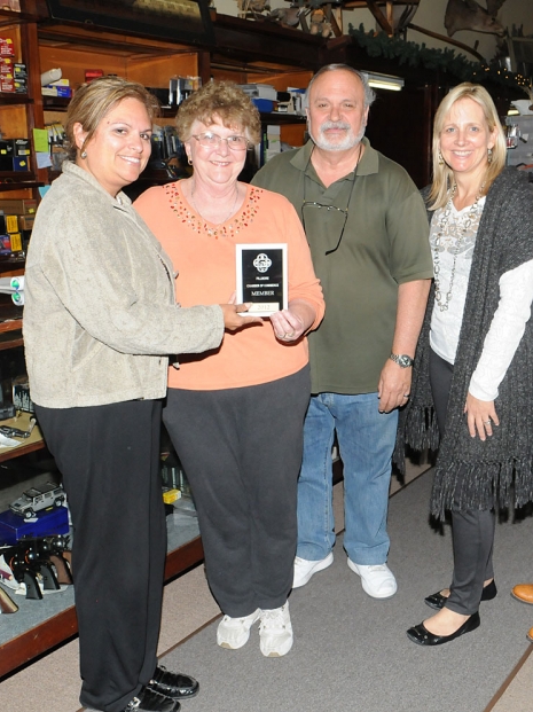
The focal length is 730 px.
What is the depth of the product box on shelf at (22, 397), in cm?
235.9
